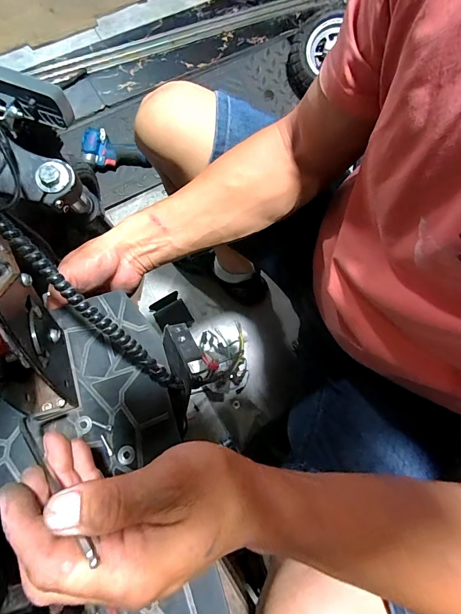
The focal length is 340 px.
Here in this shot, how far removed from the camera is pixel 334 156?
0.343m

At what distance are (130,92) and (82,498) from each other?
3.415ft

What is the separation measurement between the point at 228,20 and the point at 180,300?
36.81 inches

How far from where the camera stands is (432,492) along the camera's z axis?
28.6cm

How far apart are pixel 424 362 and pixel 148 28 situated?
4.036ft

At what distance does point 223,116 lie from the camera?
394mm

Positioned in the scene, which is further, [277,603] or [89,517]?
[277,603]

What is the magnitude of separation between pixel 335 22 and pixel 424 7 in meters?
0.953

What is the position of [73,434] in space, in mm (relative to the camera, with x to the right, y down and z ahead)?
(-149, 117, 324)

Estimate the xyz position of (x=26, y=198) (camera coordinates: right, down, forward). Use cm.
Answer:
(-19.4, -10.4, 29.8)

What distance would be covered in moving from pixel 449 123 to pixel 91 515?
0.988 feet

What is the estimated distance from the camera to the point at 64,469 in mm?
237

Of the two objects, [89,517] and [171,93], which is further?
[171,93]

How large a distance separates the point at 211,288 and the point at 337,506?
0.632 meters

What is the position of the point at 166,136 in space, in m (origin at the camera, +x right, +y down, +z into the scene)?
(-0.079, -0.211, 0.386)

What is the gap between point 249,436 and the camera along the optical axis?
75.4 cm

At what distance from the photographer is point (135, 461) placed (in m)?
0.323

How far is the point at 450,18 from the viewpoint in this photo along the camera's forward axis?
17.9 cm

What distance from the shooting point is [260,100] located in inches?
38.78

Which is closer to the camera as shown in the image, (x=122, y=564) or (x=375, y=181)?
(x=122, y=564)

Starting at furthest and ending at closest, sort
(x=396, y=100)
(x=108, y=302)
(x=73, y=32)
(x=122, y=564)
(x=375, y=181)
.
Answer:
1. (x=73, y=32)
2. (x=108, y=302)
3. (x=375, y=181)
4. (x=396, y=100)
5. (x=122, y=564)

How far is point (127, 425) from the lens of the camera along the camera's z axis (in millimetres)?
332

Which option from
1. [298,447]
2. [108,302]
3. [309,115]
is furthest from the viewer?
[298,447]
